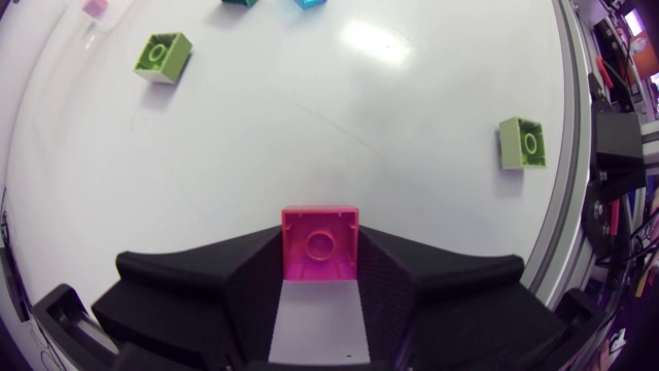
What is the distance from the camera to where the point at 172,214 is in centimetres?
12.5

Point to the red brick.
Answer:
(320,253)

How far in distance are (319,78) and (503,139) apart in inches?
4.97

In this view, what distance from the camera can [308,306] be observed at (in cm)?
11.9

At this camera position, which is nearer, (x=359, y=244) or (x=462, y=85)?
(x=359, y=244)

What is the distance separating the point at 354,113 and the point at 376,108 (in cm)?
1.3

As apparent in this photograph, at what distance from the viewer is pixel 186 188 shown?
126mm

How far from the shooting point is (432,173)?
4.91 inches

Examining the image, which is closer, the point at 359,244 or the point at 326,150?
the point at 359,244

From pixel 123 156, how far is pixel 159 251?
3.04 inches

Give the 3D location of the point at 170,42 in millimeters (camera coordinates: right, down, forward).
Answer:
(-104, -87, 121)

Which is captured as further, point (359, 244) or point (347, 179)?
point (347, 179)

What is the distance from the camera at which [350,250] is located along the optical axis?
96 mm

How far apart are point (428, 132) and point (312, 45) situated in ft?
0.29

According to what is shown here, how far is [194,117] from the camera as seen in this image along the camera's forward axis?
0.13 meters

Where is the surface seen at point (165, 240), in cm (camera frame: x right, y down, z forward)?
(-10.1, 4.7, 12.3)

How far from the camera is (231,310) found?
1.62 inches

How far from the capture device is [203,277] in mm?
38
